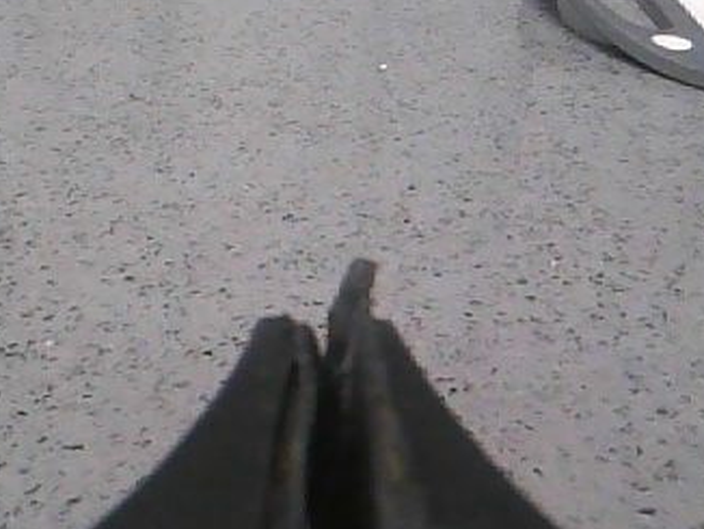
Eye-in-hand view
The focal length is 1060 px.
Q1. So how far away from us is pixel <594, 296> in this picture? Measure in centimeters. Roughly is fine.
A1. Approximately 27 cm.

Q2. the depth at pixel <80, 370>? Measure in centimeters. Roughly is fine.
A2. I'd say 24 cm.

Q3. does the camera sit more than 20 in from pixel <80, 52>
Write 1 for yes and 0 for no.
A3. 0

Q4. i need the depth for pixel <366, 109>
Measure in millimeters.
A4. It's 360 mm away.

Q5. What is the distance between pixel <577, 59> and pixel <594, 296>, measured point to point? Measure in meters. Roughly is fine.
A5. About 0.17 m.

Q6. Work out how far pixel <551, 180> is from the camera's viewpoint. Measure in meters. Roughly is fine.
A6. About 0.32 m.

